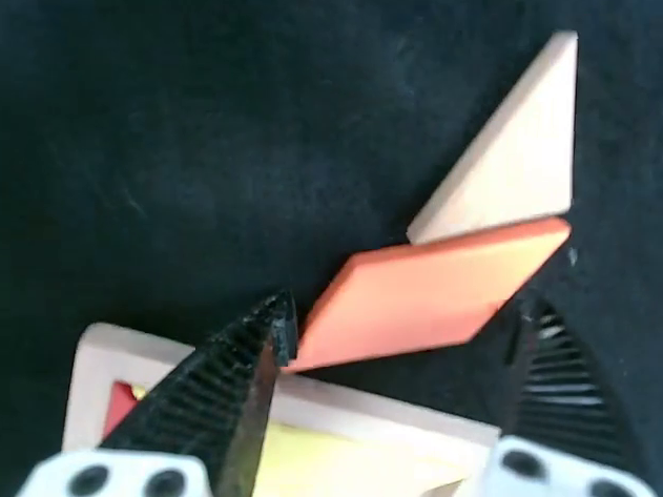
Operator: I need to know which of the orange parallelogram seen at (435, 291) and pixel (309, 476) is farther from the camera. Answer in a sentence.
Robot: Pixel (309, 476) is further away.
Operator: camera to the cream triangle seen at (514, 170) distance pls
Report lengths in inches. A rough figure will do. Tell me briefly.
Robot: 4 inches.
Operator: How far is the orange parallelogram seen at (435, 291) to pixel (431, 37) (inches)? A rough figure will do. Tell me briefly.
Robot: Best guess: 2 inches.
Operator: what is distance of pixel (558, 30) to the camera
Report lengths in inches. A rough figure will do. Answer in a sentence.
Robot: Its depth is about 4 inches.
Operator: Distance of pixel (449, 153) from the lens (inches)? A rough figure will do. Tell me briefly.
Robot: Roughly 4 inches from the viewpoint.
Operator: how far away is pixel (479, 14) from the camera in this shot
Report lengths in inches. A rough figure will do. Answer in a sentence.
Robot: The camera is 4 inches from pixel (479, 14).
Operator: What is the distance between pixel (70, 62) and the cream triangle seen at (514, 170), measured point to point (inches)? A rough figure will do. Answer in a sentence.
Robot: My estimate is 4 inches.
Operator: How far do you reckon pixel (89, 40) is from pixel (479, 14) (inches)? A rough figure will do. Tell me briefly.
Robot: Roughly 3 inches in a straight line.
